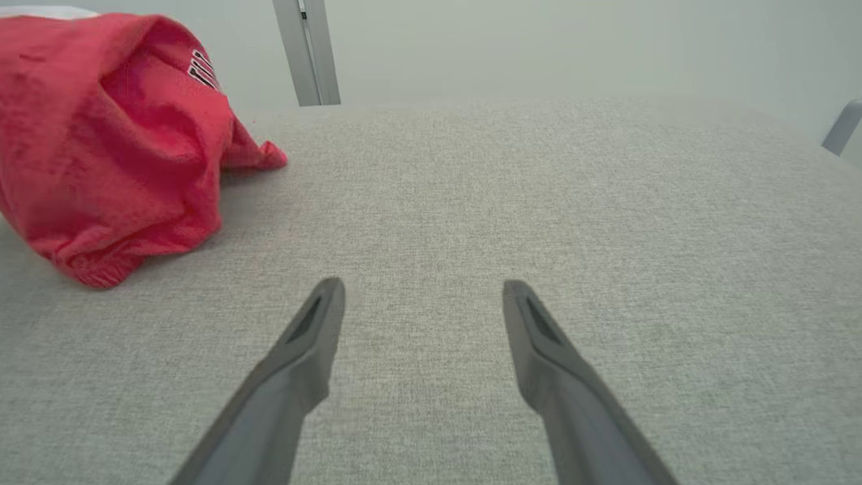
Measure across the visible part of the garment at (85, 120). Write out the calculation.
Real span: about 12.4 cm
Opposite edges: (27, 243), (137, 14)
Apparent span = sqrt((137 - 27)^2 + (243 - 14)^2) = 254 px
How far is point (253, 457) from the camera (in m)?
0.06
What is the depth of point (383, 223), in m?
0.24
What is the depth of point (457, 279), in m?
0.20
